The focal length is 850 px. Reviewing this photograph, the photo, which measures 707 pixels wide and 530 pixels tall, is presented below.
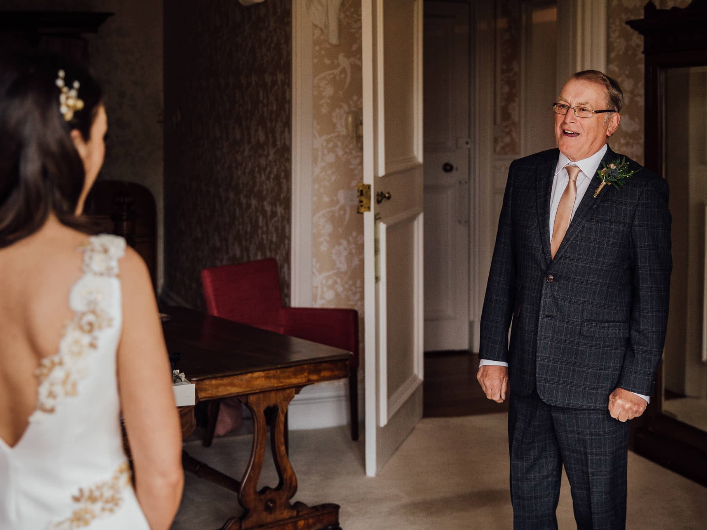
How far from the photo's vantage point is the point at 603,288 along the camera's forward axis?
2.26 meters

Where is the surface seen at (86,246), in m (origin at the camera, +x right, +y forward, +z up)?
(-0.37, 1.20, 0.03)

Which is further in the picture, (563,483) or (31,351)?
(563,483)

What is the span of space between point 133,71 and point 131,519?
6826 millimetres

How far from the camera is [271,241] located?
495 centimetres

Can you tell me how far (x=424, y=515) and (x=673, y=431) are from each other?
126 centimetres

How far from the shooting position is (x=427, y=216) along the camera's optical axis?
6134 mm

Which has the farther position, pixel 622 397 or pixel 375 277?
pixel 375 277

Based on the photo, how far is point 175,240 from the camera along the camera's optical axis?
7419 millimetres

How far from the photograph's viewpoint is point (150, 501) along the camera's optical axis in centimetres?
129

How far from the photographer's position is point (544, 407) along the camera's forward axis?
2.38 m

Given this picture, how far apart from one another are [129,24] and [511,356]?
607 cm

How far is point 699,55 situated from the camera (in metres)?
3.50

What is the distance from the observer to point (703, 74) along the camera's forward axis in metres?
3.53

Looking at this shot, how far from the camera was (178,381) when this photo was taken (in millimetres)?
2554

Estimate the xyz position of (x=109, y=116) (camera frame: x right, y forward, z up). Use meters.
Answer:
(-2.18, 7.62, 1.33)

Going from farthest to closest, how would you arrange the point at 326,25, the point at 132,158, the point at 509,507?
the point at 132,158, the point at 326,25, the point at 509,507

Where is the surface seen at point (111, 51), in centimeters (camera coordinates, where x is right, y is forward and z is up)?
(-213, 748, 187)

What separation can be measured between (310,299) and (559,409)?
2385 mm

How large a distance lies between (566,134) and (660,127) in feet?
5.44

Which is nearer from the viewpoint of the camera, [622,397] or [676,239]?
[622,397]

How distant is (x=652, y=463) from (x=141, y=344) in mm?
3284

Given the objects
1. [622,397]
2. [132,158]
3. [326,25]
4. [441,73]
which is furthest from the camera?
[132,158]
